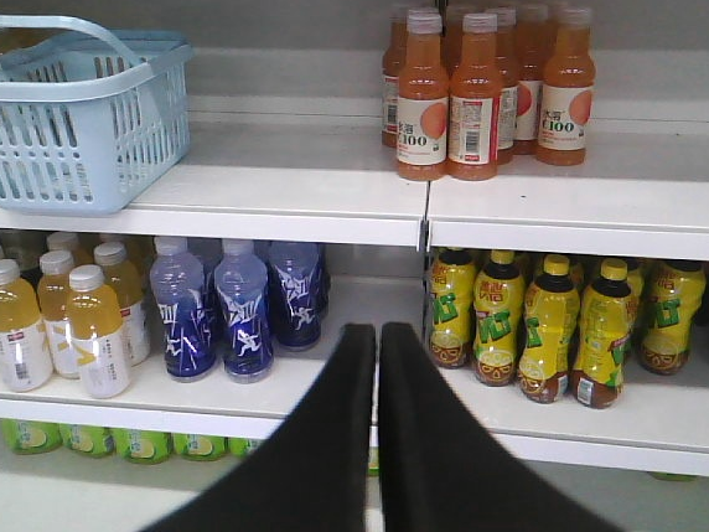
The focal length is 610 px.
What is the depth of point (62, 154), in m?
0.65
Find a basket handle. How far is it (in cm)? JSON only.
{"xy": [61, 22], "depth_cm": 59.2}
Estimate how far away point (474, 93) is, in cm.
72.6
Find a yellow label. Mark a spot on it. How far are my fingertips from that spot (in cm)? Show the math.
Where the fingertips would meet: pixel (377, 367), depth: about 12.0 cm
Yellow label: pixel (550, 311), depth: about 77.2 cm
Ahead = object depth - fingertip depth = 77.2 - 12.0 = 65.2 cm
Right of the fingertips: about 21.8 cm
Down from the fingertips: about 9.2 cm
Straight-line distance = sqrt(ahead^2 + right^2 + down^2) = sqrt(65.2^2 + 21.8^2 + 9.2^2) = 69.4 cm
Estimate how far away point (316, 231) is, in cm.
69.1
